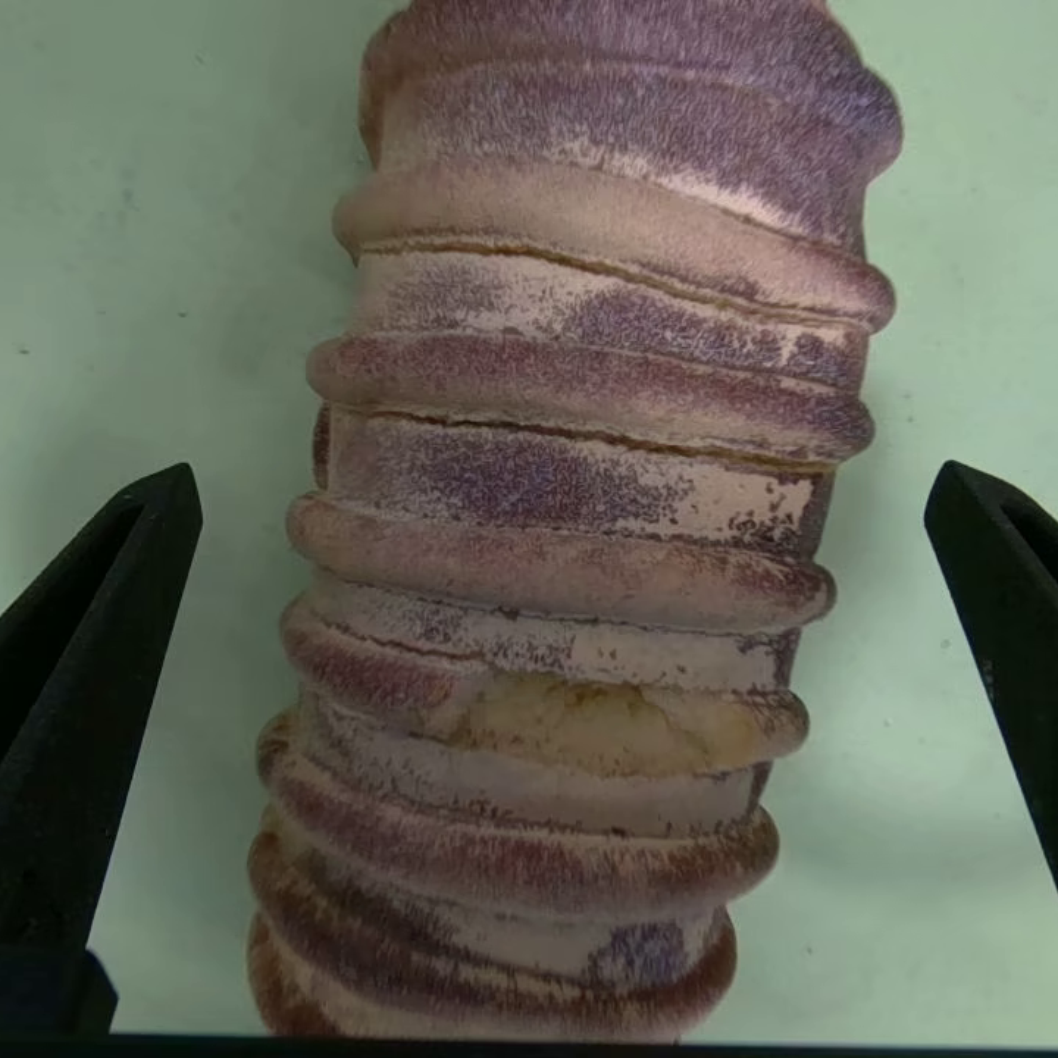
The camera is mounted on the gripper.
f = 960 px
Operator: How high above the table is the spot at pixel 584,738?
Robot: Its height is 35 mm.
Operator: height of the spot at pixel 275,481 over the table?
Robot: Its height is 0 mm.
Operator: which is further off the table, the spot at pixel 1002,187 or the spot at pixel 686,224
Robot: It's the spot at pixel 686,224.
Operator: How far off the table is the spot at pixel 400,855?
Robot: It's 39 mm up.
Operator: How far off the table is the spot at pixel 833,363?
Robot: Its height is 28 mm.
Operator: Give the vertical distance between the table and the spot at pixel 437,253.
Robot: It's 28 mm up.
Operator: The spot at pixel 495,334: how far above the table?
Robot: It's 32 mm up.
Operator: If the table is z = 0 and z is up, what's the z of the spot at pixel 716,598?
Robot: It's 38 mm up.
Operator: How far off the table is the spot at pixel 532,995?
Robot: Its height is 40 mm.
